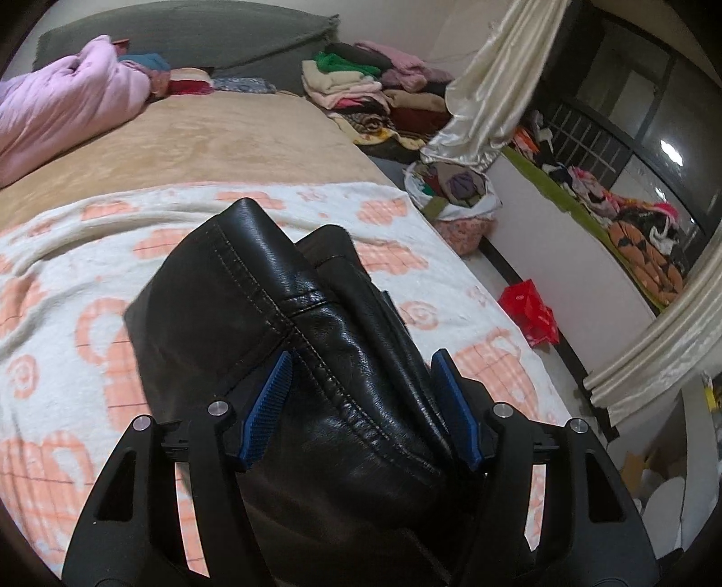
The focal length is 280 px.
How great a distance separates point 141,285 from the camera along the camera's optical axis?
0.274m

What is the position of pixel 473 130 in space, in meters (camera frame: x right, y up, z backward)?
(0.673, 0.937, -1.370)

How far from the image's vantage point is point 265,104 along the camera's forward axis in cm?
102.4

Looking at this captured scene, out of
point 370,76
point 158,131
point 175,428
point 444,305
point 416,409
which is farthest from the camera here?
point 370,76

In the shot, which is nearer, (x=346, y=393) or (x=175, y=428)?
(x=175, y=428)

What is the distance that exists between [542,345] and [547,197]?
85.2 centimetres

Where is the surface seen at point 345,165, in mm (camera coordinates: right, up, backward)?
(-42, 344, -737)

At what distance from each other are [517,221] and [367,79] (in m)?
1.199

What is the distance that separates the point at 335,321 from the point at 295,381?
0.094 feet

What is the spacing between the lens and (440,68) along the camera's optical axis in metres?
1.489

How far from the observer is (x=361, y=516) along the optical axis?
0.080 m

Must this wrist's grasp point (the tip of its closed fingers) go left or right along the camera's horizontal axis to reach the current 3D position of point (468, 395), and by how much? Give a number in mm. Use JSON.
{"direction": "right", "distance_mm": 35}

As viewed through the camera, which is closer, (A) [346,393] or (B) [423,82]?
(A) [346,393]

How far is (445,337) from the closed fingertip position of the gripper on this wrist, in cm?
29.9

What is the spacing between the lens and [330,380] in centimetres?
9.9

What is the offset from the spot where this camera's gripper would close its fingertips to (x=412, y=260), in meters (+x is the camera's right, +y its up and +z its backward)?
(0.095, 0.084, -0.374)

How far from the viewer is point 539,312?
121.7 cm

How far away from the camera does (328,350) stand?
104 mm

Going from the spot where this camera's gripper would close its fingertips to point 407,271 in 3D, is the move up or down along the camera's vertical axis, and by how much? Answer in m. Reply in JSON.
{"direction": "up", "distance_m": 0.062}

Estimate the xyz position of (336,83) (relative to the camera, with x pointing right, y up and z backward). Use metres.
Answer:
(-0.125, 1.067, -1.167)

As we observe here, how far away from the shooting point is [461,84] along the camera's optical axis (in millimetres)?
1331

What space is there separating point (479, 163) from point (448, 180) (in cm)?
37.4

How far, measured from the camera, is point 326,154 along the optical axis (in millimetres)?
759

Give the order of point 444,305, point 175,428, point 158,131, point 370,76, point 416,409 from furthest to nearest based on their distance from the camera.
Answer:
point 370,76 > point 158,131 > point 444,305 > point 416,409 > point 175,428

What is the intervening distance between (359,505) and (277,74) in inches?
75.88

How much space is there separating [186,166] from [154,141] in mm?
233
